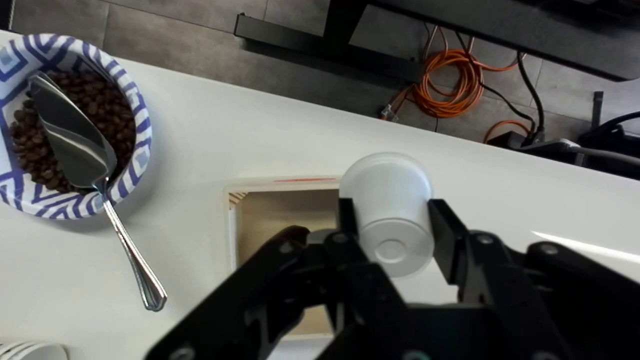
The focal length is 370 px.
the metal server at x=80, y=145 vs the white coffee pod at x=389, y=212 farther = metal server
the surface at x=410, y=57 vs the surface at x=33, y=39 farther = surface at x=410, y=57
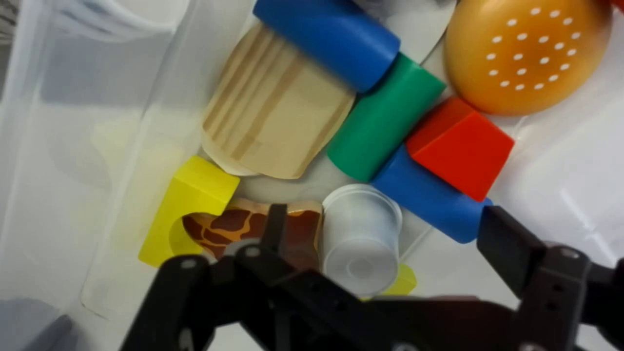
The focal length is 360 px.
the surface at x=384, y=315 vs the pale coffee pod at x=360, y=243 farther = pale coffee pod at x=360, y=243
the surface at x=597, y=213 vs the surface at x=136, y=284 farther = surface at x=136, y=284
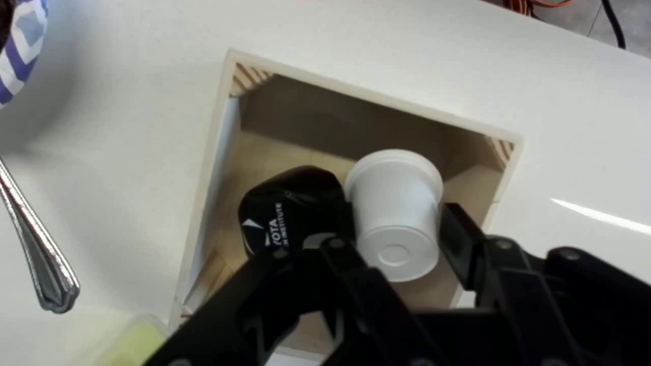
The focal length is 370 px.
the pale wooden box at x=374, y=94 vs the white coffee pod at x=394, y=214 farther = pale wooden box
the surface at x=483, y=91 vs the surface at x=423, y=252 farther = surface at x=483, y=91
